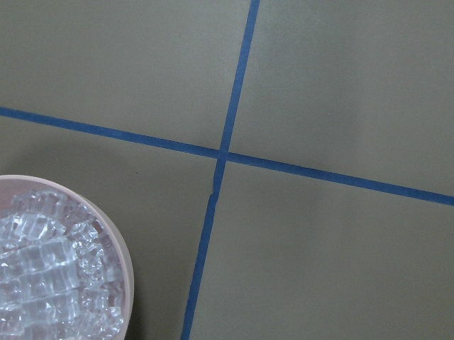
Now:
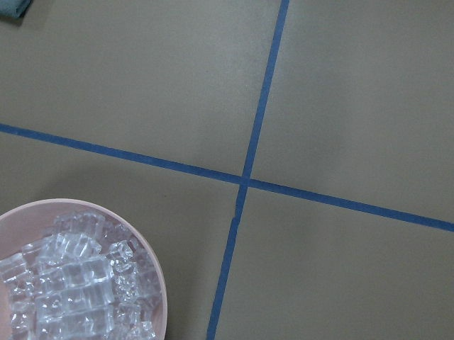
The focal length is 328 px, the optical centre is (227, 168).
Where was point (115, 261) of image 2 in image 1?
[78, 243]
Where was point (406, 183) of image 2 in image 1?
[398, 154]
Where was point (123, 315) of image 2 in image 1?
[89, 300]
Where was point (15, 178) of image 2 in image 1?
out of view
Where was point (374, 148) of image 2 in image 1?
[363, 116]
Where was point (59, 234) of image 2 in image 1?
[15, 215]
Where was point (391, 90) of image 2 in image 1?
[383, 51]
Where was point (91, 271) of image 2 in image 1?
[52, 254]
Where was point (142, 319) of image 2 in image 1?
[111, 304]
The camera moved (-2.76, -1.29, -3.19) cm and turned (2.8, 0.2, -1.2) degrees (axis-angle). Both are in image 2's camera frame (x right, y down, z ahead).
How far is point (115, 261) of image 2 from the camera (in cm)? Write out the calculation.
In image 1: (78, 243)
Lens distortion: small
Corrected for the turn = (78, 243) rotated by (-2.8, -0.2, 1.2) degrees = (73, 257)
Disparity in x = 73 - 115 = -42 px
Pixels from centre = 73 - 227 = -154 px
Depth = (focal length * move right - pixels from centre * move ahead) / disparity = (328 * (-2.76) - (-154) * (-3.19)) / (-42) = (-905.28 - 491.26) / (-42) = -1396.54 / (-42) = 33.3 cm
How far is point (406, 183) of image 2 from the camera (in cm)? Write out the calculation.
In image 1: (398, 154)
Lens distortion: small
Corrected for the turn = (398, 154) rotated by (-2.8, -0.2, 1.2) degrees = (397, 174)
Disparity in x = 397 - 406 = -9 px, too small to triangulate
Estimated depth: about 39.7 cm
